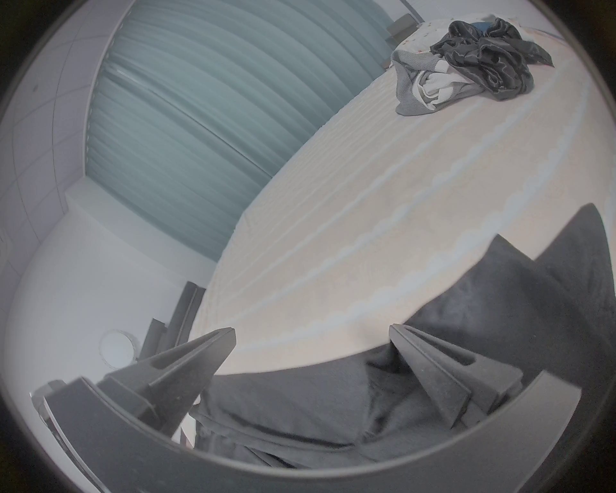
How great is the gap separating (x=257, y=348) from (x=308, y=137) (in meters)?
1.465

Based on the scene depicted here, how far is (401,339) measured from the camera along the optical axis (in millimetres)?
76

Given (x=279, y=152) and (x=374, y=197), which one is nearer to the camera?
(x=374, y=197)

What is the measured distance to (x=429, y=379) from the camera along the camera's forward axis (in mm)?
50

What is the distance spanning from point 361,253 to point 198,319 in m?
0.843

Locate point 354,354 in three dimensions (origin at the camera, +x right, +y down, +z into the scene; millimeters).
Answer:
(41, 93, 127)

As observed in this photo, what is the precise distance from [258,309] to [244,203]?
159.9 cm

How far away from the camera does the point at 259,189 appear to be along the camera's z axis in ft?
5.145

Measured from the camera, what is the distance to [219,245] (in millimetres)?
2103

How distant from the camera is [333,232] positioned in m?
0.246

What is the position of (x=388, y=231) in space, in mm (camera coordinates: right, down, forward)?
(88, -18, 170)

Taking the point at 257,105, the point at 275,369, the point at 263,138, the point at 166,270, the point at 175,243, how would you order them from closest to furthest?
1. the point at 275,369
2. the point at 257,105
3. the point at 263,138
4. the point at 166,270
5. the point at 175,243

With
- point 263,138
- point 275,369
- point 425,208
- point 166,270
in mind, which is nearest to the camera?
point 425,208

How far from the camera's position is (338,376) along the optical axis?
0.121 metres

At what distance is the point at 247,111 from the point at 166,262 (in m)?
2.048

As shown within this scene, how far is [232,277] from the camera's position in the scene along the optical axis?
0.550m

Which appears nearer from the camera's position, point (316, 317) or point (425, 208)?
point (425, 208)

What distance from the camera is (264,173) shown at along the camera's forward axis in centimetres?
144.9

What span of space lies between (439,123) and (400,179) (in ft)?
0.436

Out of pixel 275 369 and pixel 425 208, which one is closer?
pixel 425 208

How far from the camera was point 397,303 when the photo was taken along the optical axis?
0.410 feet

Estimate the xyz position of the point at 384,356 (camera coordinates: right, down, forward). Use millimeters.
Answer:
(58, 82, 104)

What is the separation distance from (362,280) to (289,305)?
0.387ft
